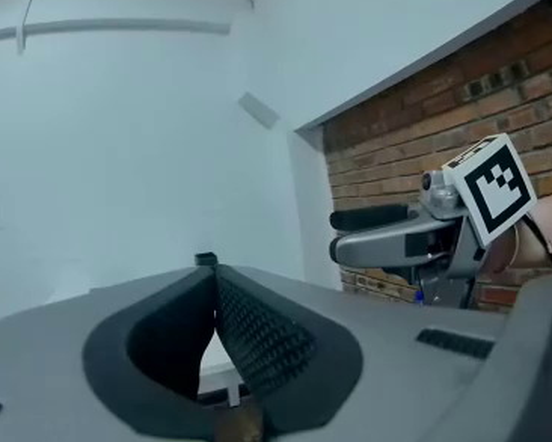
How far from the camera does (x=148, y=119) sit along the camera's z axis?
0.917 m

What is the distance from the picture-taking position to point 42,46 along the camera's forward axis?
554 mm

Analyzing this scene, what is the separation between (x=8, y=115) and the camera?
541mm

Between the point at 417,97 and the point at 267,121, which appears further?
the point at 267,121

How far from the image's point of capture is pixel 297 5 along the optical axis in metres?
0.882

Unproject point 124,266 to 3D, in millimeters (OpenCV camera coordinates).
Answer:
(-678, 247, 928)

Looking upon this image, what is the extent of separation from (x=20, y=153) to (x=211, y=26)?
51.72 inches

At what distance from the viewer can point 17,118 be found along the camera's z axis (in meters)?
0.573

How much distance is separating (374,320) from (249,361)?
57 mm

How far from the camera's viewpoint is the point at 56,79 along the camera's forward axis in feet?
2.108

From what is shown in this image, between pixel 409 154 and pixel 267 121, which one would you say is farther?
pixel 267 121

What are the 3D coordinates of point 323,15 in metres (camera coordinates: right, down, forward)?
(0.285, -0.917, 0.807)

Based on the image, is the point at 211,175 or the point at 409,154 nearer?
the point at 409,154

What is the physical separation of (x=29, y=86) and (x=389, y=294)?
2.077m

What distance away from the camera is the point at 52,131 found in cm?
68.3

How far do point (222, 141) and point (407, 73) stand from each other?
89.5 cm

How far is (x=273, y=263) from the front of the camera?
1.297 meters

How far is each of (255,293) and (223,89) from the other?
1288 millimetres

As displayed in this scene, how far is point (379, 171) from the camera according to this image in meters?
1.012

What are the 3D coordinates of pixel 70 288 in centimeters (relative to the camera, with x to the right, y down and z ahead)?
(-90.6, 38.5, 80.7)

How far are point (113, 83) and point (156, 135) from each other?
37.0cm
